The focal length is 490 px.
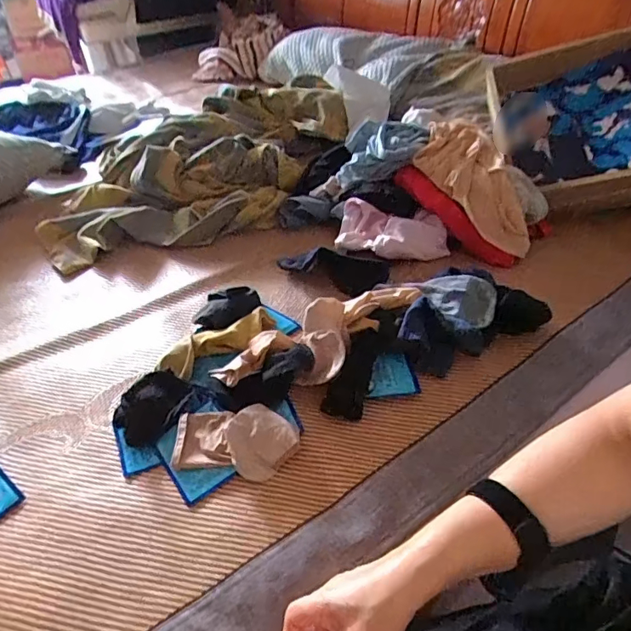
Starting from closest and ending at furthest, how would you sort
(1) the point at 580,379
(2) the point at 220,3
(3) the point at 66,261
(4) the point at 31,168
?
(1) the point at 580,379 < (3) the point at 66,261 < (4) the point at 31,168 < (2) the point at 220,3

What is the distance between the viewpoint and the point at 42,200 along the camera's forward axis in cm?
107.4

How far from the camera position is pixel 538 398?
0.597 meters

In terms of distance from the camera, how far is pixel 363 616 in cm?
37.8

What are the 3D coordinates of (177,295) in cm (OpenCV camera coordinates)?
(-21.6, -3.1, 77.1)

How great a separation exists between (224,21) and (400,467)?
6.361ft

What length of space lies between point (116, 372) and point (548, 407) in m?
0.554

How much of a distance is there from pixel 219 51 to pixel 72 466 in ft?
4.637

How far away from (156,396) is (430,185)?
525mm

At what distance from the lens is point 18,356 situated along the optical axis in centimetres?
69.5

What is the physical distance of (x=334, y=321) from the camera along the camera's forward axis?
0.629m

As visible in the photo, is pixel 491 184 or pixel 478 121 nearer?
pixel 491 184

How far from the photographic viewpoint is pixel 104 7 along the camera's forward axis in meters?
1.924

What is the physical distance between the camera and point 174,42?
77.83 inches

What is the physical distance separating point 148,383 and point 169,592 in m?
0.237

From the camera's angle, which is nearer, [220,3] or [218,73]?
[218,73]

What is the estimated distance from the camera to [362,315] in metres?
0.647

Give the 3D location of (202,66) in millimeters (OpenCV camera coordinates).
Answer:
(-368, -813, 1613)

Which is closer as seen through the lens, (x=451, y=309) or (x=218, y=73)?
(x=451, y=309)

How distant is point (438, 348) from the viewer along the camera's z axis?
633 millimetres

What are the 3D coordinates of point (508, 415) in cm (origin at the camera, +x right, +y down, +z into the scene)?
(22.7, 11.7, 57.8)

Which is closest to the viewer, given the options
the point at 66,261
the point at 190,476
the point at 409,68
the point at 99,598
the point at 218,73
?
the point at 99,598

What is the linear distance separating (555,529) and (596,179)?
0.634m
